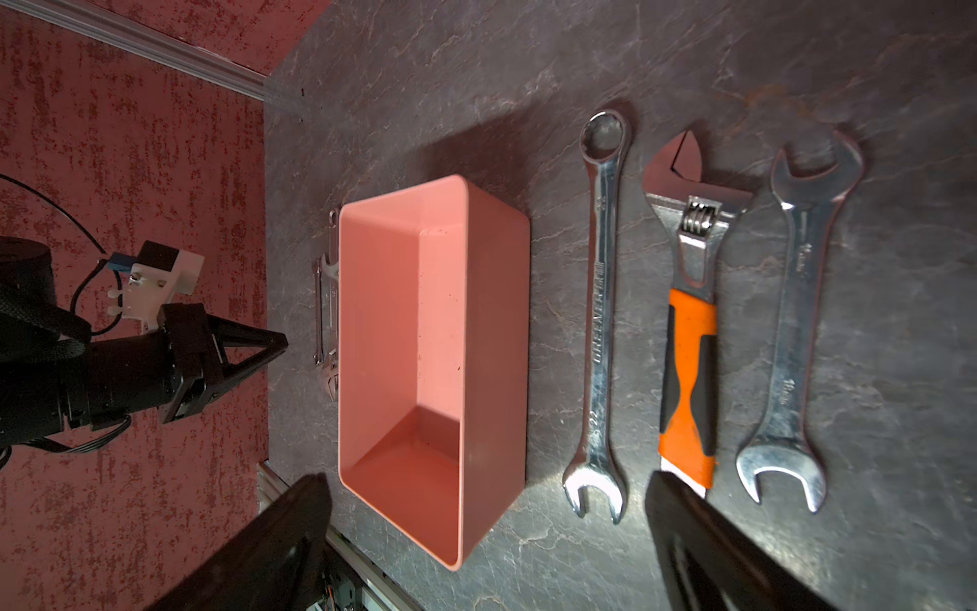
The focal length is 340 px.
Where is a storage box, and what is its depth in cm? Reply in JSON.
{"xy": [385, 317], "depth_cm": 33.3}
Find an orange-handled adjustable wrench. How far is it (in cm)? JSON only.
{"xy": [687, 339], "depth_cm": 19.6}
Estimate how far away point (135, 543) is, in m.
0.586
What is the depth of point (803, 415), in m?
0.172
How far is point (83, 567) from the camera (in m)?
0.542
